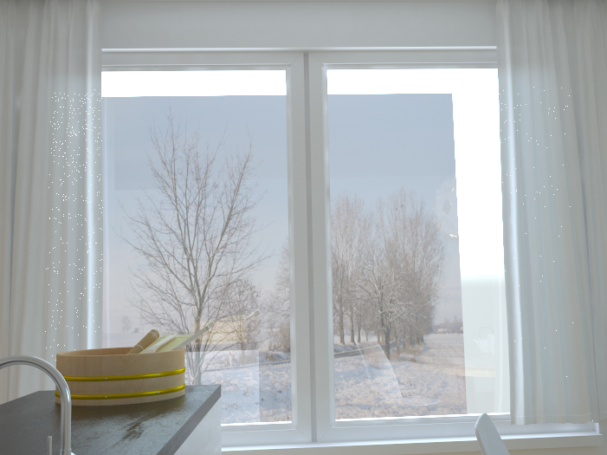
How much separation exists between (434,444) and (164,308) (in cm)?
143

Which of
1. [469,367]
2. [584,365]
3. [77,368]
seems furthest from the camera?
[469,367]

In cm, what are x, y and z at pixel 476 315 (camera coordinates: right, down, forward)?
(86, 43, 377)

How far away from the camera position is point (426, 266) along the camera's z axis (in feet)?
12.4

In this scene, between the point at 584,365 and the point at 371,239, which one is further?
the point at 371,239

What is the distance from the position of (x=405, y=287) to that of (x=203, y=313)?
100cm

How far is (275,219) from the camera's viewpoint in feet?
12.5

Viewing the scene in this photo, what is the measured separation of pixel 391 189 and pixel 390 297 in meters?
0.54

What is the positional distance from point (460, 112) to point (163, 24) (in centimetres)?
155

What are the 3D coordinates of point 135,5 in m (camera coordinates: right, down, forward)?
(-0.83, -1.10, 3.81)

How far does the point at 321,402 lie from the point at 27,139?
6.10ft

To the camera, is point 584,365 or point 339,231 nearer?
point 584,365

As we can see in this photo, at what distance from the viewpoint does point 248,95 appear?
3866 millimetres

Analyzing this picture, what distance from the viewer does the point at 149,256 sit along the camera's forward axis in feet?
12.5

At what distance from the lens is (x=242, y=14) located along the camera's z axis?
3.81m

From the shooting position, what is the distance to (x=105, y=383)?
7.25 ft

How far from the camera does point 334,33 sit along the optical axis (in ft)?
12.5

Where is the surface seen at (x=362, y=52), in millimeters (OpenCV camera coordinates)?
(299, -889, 3852)

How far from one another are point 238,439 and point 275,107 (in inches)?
63.8

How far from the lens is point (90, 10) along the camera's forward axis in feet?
12.3

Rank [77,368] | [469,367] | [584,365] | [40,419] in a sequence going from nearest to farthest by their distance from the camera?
[40,419] → [77,368] → [584,365] → [469,367]

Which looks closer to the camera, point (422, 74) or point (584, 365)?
point (584, 365)

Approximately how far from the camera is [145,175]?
3.83m
